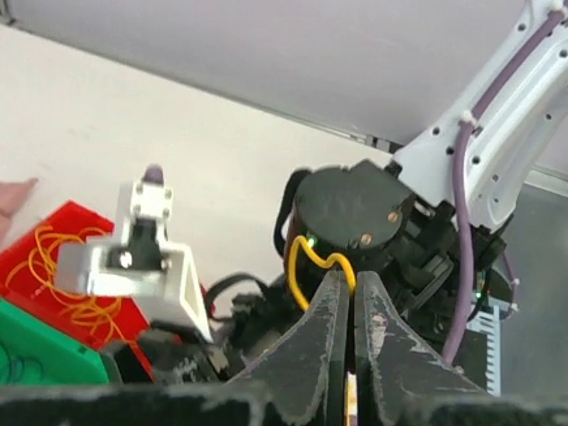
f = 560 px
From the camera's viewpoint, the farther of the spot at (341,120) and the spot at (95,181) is the spot at (341,120).
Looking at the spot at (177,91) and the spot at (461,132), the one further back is the spot at (177,91).
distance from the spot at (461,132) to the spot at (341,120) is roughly 59.7 cm
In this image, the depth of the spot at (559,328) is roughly 69.0 cm.
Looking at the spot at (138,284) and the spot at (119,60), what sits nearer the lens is the spot at (138,284).
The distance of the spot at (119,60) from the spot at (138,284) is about 79.1 cm.
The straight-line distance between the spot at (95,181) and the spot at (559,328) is 61.7 cm.
